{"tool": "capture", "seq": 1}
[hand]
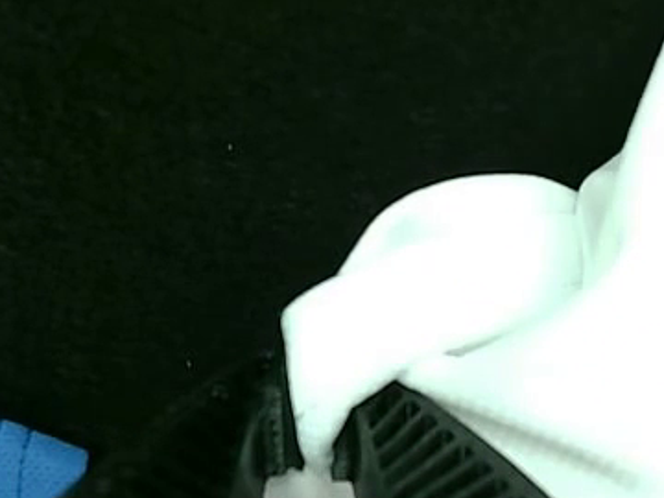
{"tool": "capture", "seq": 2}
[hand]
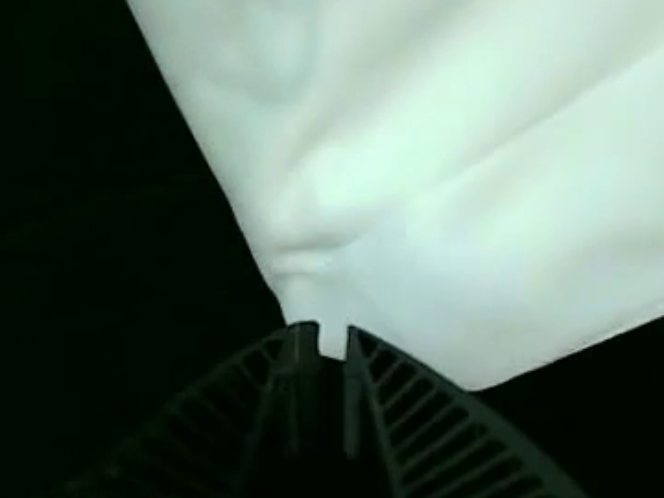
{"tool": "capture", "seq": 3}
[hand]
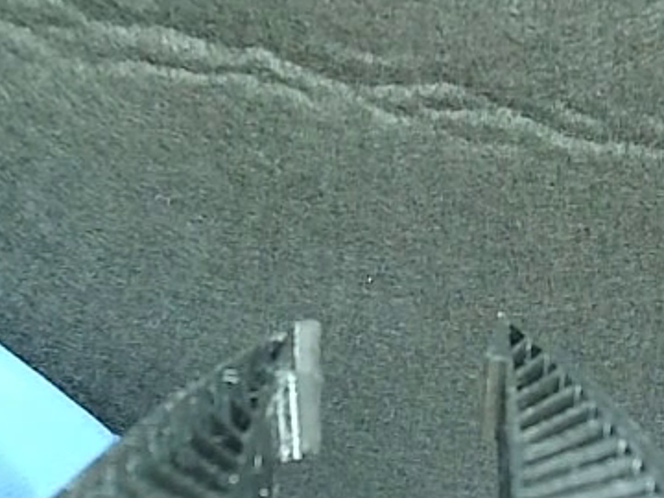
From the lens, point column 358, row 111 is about 193 millimeters away.
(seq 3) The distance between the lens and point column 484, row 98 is 196 millimeters.
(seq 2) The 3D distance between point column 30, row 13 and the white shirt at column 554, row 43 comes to 108 millimeters.
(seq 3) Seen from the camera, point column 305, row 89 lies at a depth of 192 millimeters.
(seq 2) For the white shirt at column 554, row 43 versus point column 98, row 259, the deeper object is point column 98, row 259.
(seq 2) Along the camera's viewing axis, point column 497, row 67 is 162 millimeters out.
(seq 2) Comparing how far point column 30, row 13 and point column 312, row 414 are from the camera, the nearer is point column 312, row 414.
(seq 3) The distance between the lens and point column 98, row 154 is 198 millimeters.
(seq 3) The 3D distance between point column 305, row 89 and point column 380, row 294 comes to 53 millimeters.
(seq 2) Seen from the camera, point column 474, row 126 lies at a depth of 164 millimeters.
